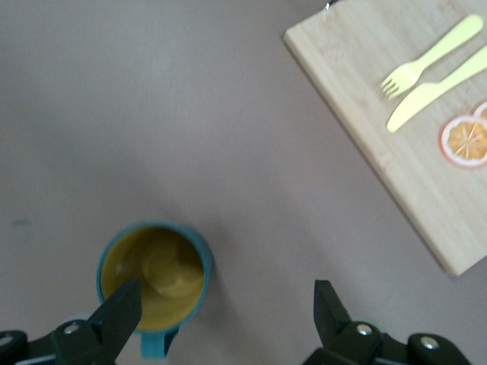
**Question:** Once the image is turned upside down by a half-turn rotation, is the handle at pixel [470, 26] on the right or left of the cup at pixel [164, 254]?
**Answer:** left

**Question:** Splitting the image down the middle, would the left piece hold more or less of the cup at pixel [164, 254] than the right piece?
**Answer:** more

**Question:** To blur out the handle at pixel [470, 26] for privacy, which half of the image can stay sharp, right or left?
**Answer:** left

